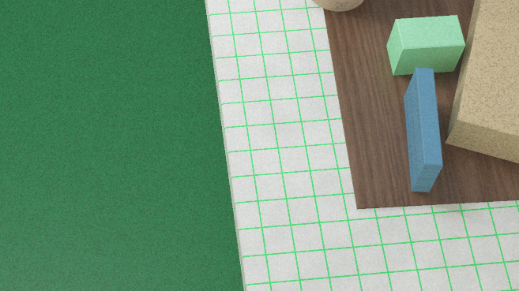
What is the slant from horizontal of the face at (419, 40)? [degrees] 0
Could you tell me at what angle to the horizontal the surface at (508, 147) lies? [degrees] 90
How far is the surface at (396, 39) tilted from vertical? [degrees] 2
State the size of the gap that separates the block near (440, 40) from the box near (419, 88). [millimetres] 27
